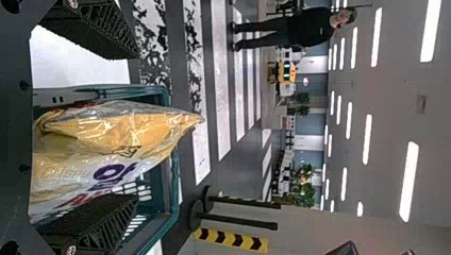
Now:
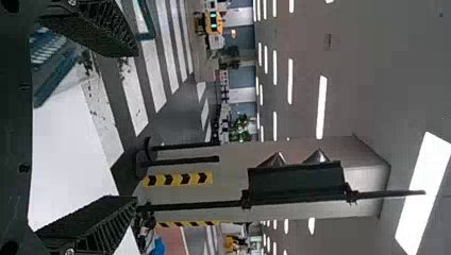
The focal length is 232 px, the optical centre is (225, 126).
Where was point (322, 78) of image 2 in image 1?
[412, 144]
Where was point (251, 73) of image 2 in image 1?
[320, 121]
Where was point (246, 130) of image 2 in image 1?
[309, 181]
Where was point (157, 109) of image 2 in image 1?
[221, 158]
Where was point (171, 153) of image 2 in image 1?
[228, 207]
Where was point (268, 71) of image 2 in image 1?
[340, 123]
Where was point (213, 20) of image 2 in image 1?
[286, 70]
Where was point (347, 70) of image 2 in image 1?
[450, 142]
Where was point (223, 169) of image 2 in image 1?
[281, 239]
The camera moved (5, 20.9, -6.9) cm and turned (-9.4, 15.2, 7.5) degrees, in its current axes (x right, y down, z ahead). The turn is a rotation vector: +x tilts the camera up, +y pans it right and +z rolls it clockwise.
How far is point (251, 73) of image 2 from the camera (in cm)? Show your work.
Match in image 1: (320, 121)
Lens distortion: small
With the camera's turn undone = (320, 121) rotated by (9.4, -15.2, -7.5) degrees = (251, 76)
Shift in y = 76 - 73 = 3 px, too small to triangulate
Estimated depth ≈ 1427.7 cm
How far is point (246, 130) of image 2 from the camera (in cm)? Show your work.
Match in image 1: (309, 181)
Lens distortion: small
With the camera's turn undone = (309, 181) rotated by (9.4, -15.2, -7.5) degrees = (247, 133)
Shift in y = 133 - 130 = 3 px, too small to triangulate
Estimated depth ≈ 1069.6 cm
